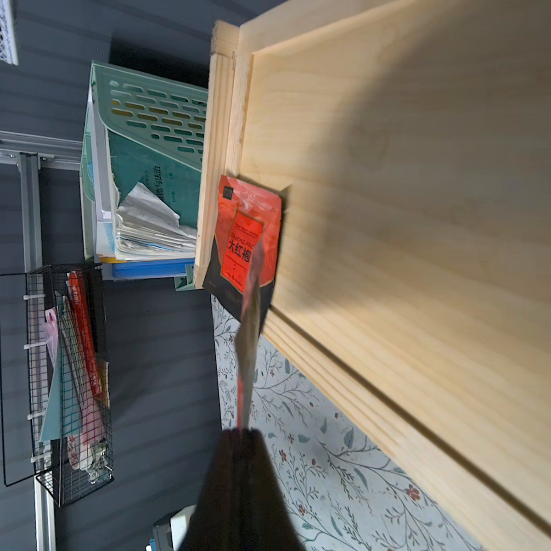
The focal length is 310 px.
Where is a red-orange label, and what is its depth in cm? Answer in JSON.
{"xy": [246, 230], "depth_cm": 21.1}
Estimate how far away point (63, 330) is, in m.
0.486
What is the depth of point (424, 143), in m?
0.111
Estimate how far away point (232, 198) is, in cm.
22.4
